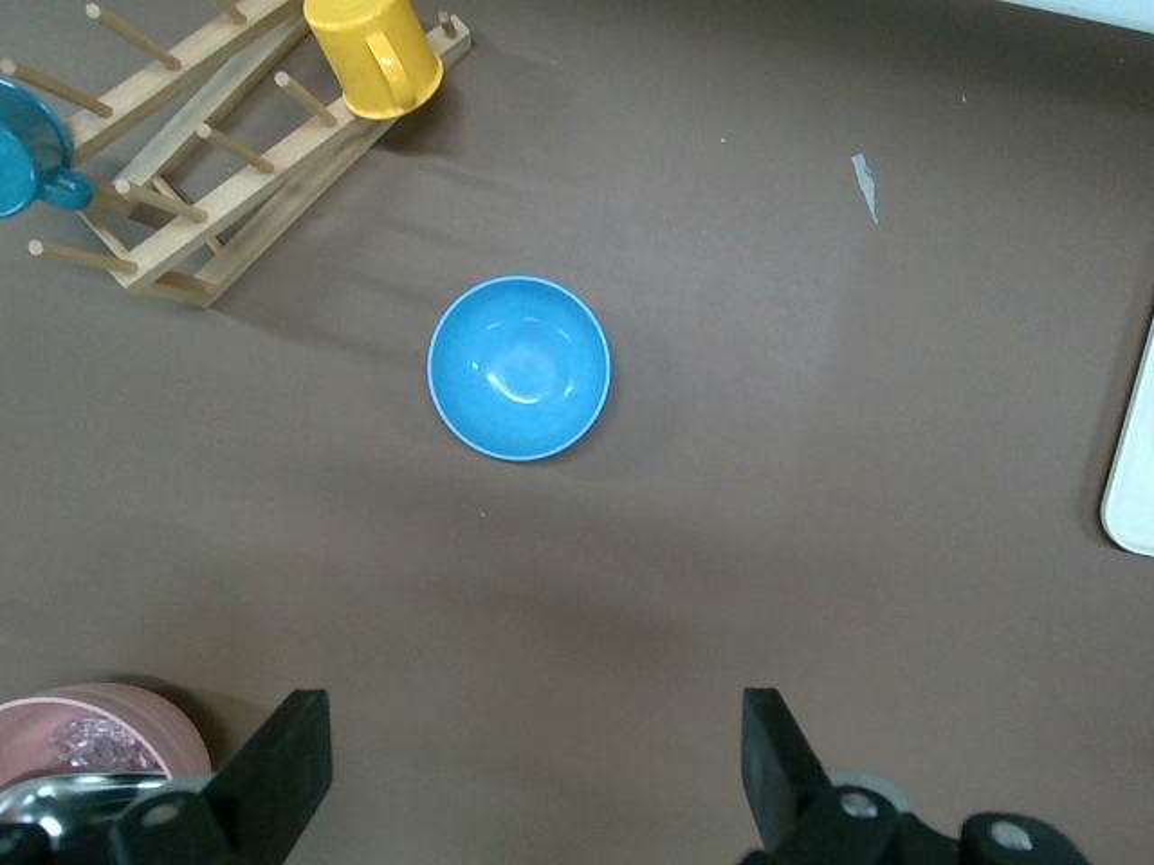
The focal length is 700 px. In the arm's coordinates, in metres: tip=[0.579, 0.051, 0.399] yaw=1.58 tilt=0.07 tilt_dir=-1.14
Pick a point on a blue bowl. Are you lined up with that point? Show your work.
Blue bowl: at (518, 352)
Where the gripper would land: (602, 458)
Error right in the image ≈ -0.064 m
Error up in the image ≈ 0.086 m
Image right, in the arm's axes = (cos(yaw), sin(yaw)) = (cos(1.58), sin(1.58)) = (-0.009, 1.000)
Image up, in the arm's axes = (-sin(yaw), cos(yaw)) = (-1.000, -0.009)
Move = error right · image right + error up · image up = -0.064 · (-0.009, 1.000) + 0.086 · (-1.000, -0.009) = (-0.085, -0.065) m
Goal = tip + move = (0.579, 0.051) + (-0.085, -0.065) = (0.494, -0.014) m
Length of the move = √((-0.085)² + (-0.065)²) = 0.107 m
Lined up (within 0.02 m)? 0.107 ≥ 0.02, so no
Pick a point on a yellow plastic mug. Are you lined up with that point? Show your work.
Yellow plastic mug: at (386, 67)
Where the gripper would land: (602, 458)
Error right in the image ≈ -0.130 m
Error up in the image ≈ 0.268 m
Image right, in the arm's axes = (cos(yaw), sin(yaw)) = (cos(1.58), sin(1.58)) = (-0.009, 1.000)
Image up, in the arm's axes = (-sin(yaw), cos(yaw)) = (-1.000, -0.009)
Move = error right · image right + error up · image up = -0.130 · (-0.009, 1.000) + 0.268 · (-1.000, -0.009) = (-0.267, -0.132) m
Goal = tip + move = (0.579, 0.051) + (-0.267, -0.132) = (0.312, -0.081) m
Length of the move = √((-0.267)² + (-0.132)²) = 0.298 m
Lined up (within 0.02 m)? 0.298 ≥ 0.02, so no
